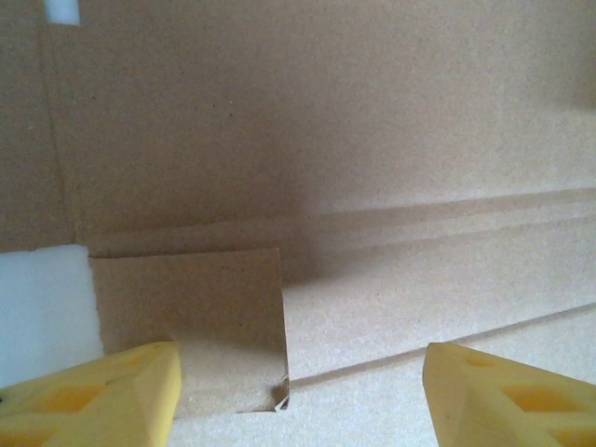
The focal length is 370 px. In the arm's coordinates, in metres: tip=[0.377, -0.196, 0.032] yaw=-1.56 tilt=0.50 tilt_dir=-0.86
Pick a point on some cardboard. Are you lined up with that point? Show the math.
Cardboard: pixel (214, 303)
Where the gripper would land: (287, 342)
Gap right in the picture ≈ -0.019 m
Gap up in the picture ≈ 0.012 m
Picture right, in the arm's axes = (cos(yaw), sin(yaw)) = (cos(-1.56), sin(-1.56)) = (0.011, -1.000)
Picture up, in the arm's axes = (-sin(yaw), cos(yaw)) = (1.000, 0.011)
Move = gap right * picture right + gap up * picture up = -0.019 * (0.011, -1.000) + 0.012 * (1.000, 0.011) = (0.012, 0.019) m
New position = tip + move = (0.377, -0.196) + (0.012, 0.019) = (0.389, -0.177) m
Distance to move = sqrt(0.012^2 + 0.019^2) = 0.022 m
Lined up (within 0.02 m)? 0.022 >= 0.02, so no
